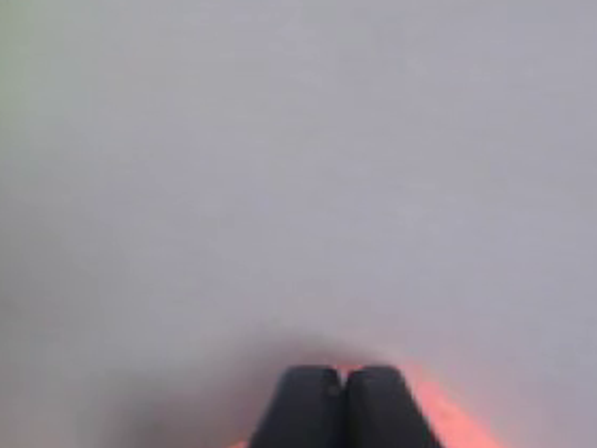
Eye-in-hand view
Q1. I'd like the distance from the camera to the point at column 576, row 77. Give it in millimetres. Leave out the unit.
A1. 180

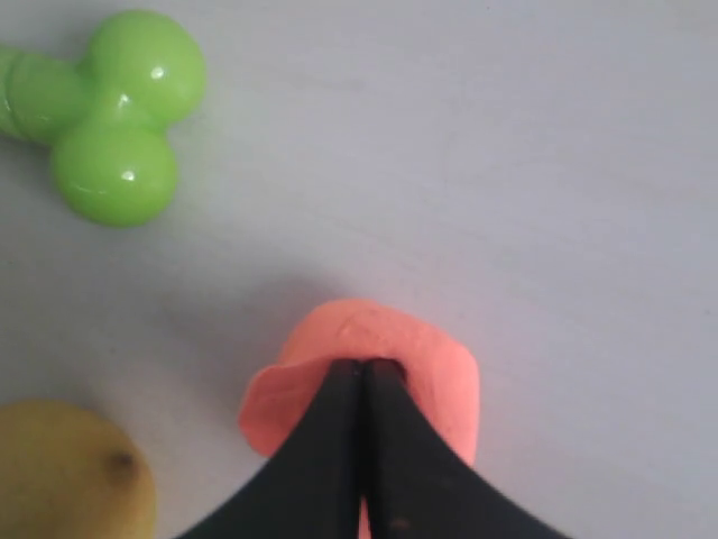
Q2. I'd like the distance from the camera to the point at column 270, row 170. Give it in millimetres. Leave out the unit.
A2. 161

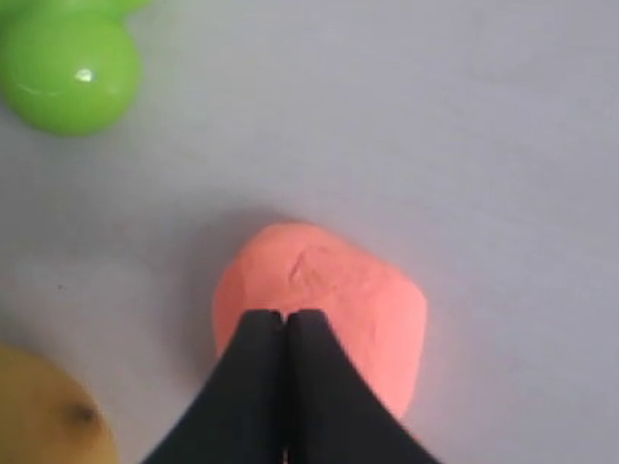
Q3. I'd like the distance from the camera to the point at column 172, row 261. Give it in millimetres. Leave out the unit.
A3. 174

